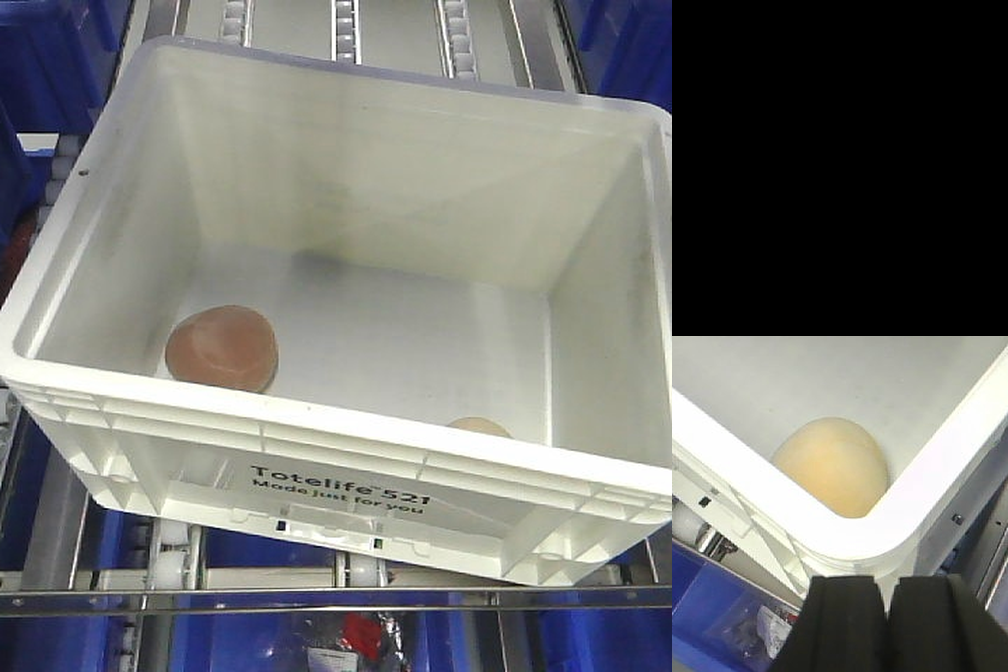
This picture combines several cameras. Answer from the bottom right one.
Q: Am I right that the box at [896, 519] is closer to the camera than the peach-like ball at [830, 464], or not?
A: yes
Q: Report the depth value at point [984, 425].
A: 19.5 cm
Q: From this vantage point, how far off is point [817, 407]?
A: 42.1 cm
Q: Report the depth value at point [858, 478].
A: 35.2 cm
Q: Point [934, 661] and point [681, 383]: how much farther off is the second one?
A: 34.0 cm
Q: Let me check the distance from the box at [896, 519] to the peach-like ball at [830, 464].
A: 17.0 cm
Q: please estimate depth for point [799, 519]
A: 18.9 cm
